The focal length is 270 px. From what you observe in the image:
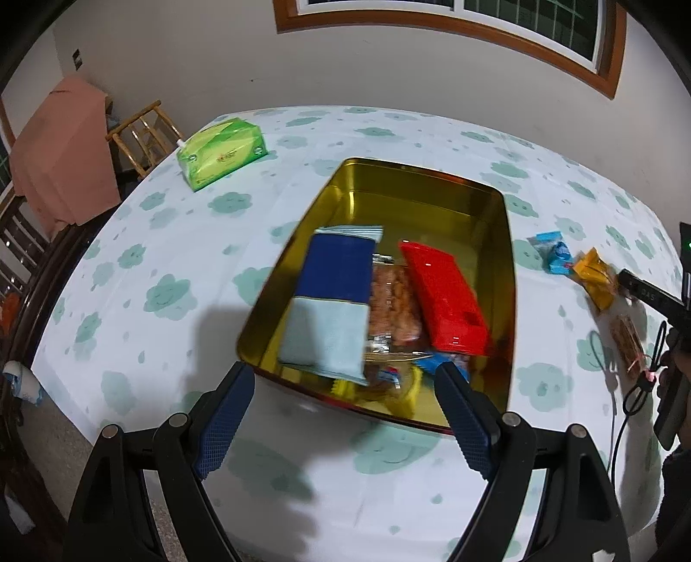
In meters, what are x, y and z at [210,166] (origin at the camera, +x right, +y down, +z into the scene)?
(-0.197, -0.189, 0.326)

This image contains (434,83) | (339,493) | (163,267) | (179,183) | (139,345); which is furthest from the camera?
(434,83)

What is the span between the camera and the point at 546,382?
0.569ft

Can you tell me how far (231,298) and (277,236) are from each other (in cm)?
8.4

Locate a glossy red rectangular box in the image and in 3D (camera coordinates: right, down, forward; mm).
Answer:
(445, 298), at (72, 3, 181)

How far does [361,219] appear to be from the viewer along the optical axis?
28.2 cm

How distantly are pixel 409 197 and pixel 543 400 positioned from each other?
24.9 cm

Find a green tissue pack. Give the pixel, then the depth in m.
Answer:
(220, 151), 0.325 m

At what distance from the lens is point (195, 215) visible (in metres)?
0.311

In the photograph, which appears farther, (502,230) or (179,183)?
(179,183)

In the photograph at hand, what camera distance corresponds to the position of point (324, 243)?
0.668 feet

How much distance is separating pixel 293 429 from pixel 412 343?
0.105m

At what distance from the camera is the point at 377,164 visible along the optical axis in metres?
0.260

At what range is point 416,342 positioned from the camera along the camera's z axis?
171 mm

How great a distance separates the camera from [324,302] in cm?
17.7

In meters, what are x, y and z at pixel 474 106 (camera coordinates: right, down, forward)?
(0.564, -0.809, 0.836)

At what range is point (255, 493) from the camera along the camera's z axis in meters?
0.147

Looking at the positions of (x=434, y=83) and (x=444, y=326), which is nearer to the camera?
(x=444, y=326)

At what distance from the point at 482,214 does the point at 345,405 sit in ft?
0.811
